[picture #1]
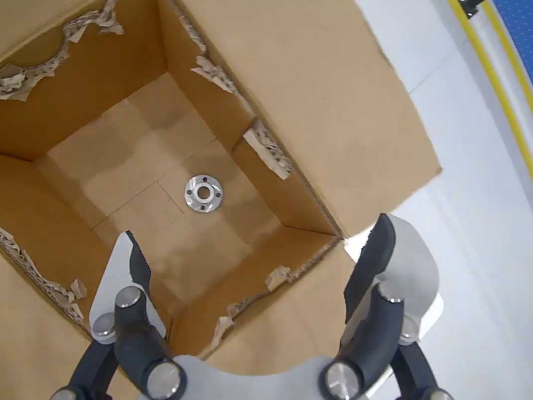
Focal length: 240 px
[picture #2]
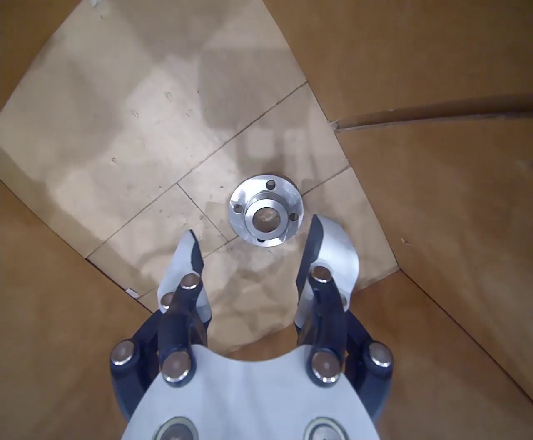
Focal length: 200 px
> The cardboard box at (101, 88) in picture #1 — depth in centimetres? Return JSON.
{"estimate_cm": 27.2}
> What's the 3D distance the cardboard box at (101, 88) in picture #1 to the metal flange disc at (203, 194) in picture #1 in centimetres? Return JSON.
{"estimate_cm": 17.8}
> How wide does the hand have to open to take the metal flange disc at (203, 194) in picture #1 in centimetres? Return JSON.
{"estimate_cm": 5.6}
